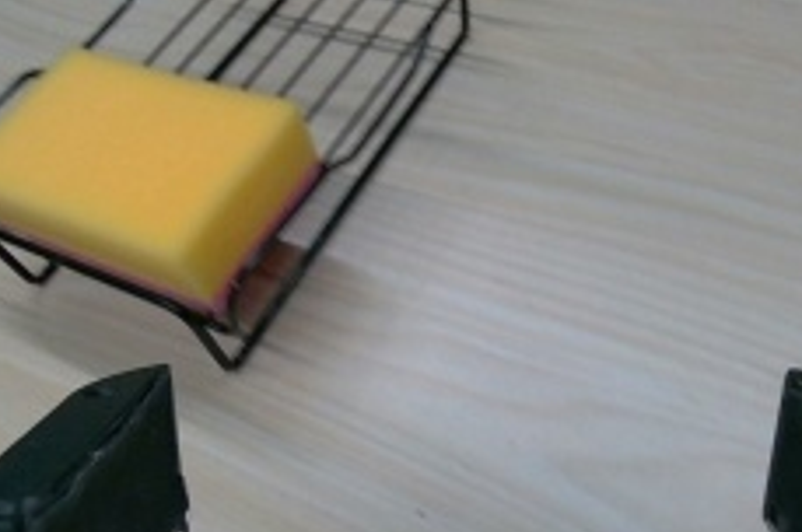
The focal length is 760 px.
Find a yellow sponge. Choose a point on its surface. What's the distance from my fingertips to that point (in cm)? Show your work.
Where the fingertips would meet: at (465, 404), depth ≈ 11.2 cm
Yellow sponge: at (141, 166), depth ≈ 24.6 cm
Ahead = object depth - fingertip depth = 24.6 - 11.2 = 13.4 cm
Right of the fingertips ≈ -9.4 cm
Down from the fingertips ≈ -6.9 cm
Distance = √(ahead² + right² + down²) = √(13.4² + (-9.4)² + (-6.9)²) = 17.8 cm
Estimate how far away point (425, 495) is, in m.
0.244
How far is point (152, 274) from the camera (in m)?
0.244
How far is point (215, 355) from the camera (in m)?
0.269
